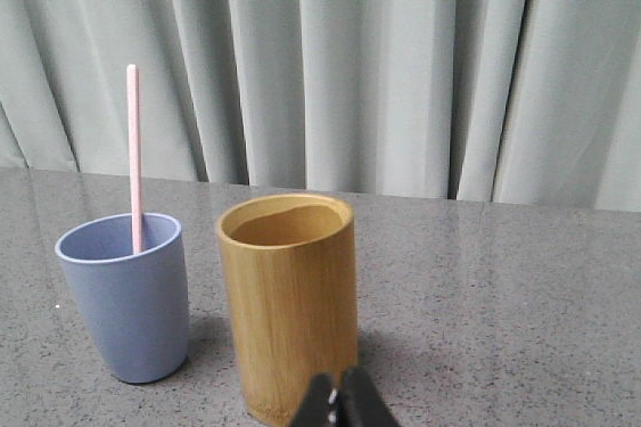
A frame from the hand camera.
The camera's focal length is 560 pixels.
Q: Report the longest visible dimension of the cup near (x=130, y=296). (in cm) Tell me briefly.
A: About 12.0 cm, I think.
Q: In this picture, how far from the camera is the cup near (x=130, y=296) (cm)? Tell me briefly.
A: About 35.3 cm.
